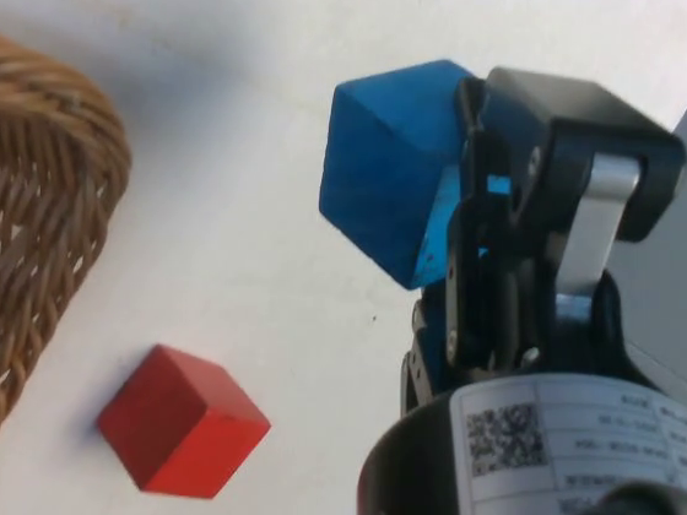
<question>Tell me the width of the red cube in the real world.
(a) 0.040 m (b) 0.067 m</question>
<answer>b</answer>
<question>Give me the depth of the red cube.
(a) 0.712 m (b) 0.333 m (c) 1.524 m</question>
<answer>b</answer>
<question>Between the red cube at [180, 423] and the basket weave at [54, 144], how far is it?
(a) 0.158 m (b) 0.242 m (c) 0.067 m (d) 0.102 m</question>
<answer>a</answer>
